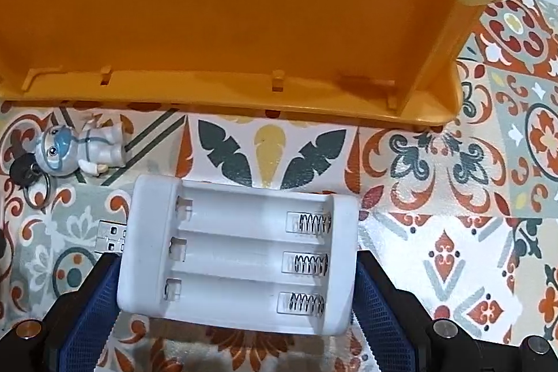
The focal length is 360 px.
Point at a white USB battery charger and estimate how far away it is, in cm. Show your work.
Position in the image: (225, 255)
Edges: (222, 326), (237, 186)
Apparent span = sqrt((237 - 222)^2 + (326 - 186)^2) = 141 px
True span: about 4.6 cm
Depth = focal length * true span / apparent span = 360 * 4.6 / 141 = 11.7 cm
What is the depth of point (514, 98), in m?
0.175
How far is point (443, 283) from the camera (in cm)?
14.5
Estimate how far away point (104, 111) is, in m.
0.199
